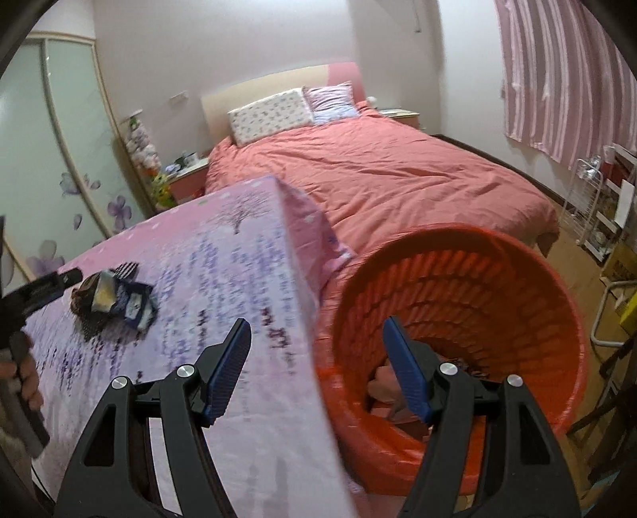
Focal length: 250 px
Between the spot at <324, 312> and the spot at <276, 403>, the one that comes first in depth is the spot at <276, 403>.
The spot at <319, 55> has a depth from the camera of 5.4 ft.
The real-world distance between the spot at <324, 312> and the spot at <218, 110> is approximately 7.0 ft.
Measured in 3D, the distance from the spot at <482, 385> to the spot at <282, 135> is 6.4 ft.
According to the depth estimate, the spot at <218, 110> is 5.5 ft from the camera.
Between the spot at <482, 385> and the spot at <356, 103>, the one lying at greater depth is the spot at <356, 103>.
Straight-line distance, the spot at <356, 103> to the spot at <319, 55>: 2.0 ft.
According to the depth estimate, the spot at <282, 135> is 5.6 ft from the camera.
